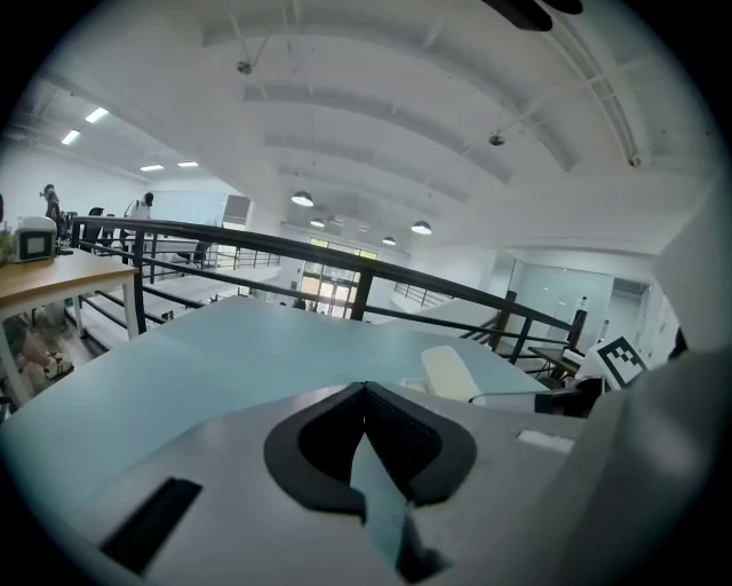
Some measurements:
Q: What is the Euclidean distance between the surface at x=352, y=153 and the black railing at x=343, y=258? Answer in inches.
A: 172.3 inches
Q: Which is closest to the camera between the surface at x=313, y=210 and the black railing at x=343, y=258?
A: the black railing at x=343, y=258
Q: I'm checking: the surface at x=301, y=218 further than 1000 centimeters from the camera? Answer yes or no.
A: no
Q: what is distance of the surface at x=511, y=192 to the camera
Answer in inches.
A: 124.7 inches
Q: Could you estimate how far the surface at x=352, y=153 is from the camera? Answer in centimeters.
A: 362.9 centimeters
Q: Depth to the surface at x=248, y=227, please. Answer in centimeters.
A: 478.1 centimeters
